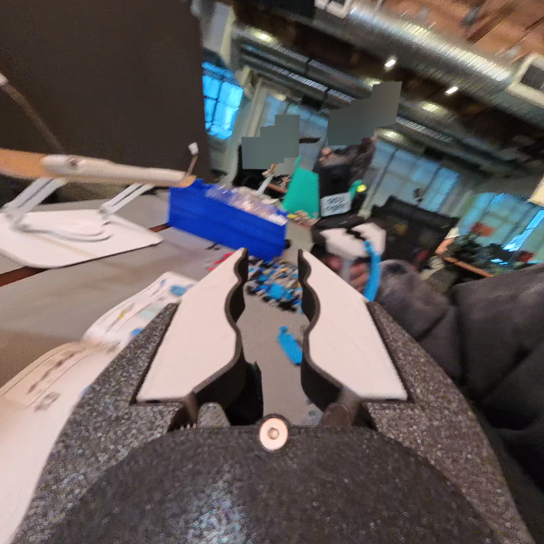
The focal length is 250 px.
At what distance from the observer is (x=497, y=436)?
0.288 meters

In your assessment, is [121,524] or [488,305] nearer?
[121,524]

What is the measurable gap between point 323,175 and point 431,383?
0.311 metres

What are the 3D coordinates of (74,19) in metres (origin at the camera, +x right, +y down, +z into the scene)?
(-0.214, -0.273, 0.275)

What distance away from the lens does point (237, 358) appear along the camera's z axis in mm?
72

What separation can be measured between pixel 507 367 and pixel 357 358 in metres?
0.388

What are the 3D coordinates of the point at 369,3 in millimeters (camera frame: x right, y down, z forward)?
(1069, -2932, 2701)

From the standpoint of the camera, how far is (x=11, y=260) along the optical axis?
0.306 meters

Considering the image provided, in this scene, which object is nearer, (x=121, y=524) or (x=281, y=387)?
(x=121, y=524)

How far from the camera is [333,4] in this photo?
8.758 ft

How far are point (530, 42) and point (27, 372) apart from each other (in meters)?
5.291

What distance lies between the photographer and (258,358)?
30.2cm

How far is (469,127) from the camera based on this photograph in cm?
456.7

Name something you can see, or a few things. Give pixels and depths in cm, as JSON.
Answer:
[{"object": "blue bin", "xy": [225, 219], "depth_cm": 57.0}, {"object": "white stand", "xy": [63, 235], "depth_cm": 38.1}, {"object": "grey table", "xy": [63, 314], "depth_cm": 26.0}, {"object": "dark sleeve", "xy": [491, 330], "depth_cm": 33.9}]

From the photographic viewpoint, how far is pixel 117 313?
26.6 cm

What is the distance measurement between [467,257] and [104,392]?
4164 millimetres

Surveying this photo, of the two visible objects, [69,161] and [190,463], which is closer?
[190,463]

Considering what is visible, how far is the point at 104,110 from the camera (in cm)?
31.3
